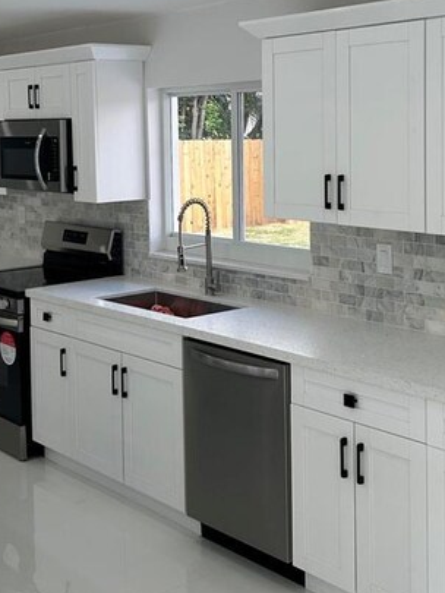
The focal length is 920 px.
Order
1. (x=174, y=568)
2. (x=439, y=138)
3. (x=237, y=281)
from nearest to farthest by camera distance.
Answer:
(x=439, y=138), (x=174, y=568), (x=237, y=281)

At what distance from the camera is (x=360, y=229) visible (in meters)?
3.97

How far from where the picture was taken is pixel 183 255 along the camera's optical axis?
16.0 feet

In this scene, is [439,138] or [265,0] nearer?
[439,138]

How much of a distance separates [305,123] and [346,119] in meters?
0.23

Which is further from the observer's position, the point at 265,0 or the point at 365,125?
the point at 265,0

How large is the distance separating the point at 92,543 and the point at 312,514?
43.5 inches

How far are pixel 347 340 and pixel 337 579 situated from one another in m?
0.86

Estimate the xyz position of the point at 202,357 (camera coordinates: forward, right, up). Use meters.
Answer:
(3.87, -0.08, -0.25)

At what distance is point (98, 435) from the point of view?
460 centimetres

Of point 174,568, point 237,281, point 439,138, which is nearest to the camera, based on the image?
point 439,138

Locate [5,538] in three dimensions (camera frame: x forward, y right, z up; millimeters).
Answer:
(4194, -955, -1047)

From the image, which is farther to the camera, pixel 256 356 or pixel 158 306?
pixel 158 306

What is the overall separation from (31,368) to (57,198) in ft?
4.20

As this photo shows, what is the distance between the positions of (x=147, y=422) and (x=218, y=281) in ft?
2.74

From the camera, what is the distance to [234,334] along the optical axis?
12.4 feet

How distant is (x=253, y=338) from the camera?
3.68 meters

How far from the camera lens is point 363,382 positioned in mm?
3235

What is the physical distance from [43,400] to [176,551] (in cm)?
130

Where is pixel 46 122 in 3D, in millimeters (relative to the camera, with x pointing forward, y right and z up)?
(5114, -1003, 987)

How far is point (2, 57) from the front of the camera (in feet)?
17.9

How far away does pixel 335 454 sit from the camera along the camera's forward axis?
3.38m

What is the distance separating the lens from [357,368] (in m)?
3.25
